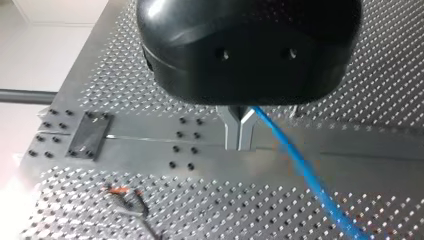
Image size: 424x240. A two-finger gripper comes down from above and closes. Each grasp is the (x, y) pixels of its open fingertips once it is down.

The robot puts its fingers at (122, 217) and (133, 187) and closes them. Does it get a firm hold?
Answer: Yes

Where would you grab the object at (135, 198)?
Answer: [[124, 216], [137, 187]]

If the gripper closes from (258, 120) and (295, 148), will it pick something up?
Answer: Yes

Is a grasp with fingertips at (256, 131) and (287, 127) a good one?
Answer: Yes

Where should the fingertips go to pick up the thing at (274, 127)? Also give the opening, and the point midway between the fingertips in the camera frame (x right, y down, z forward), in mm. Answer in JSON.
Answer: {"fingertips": [[271, 142], [283, 125]], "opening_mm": 41, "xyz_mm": [102, 7, 499]}

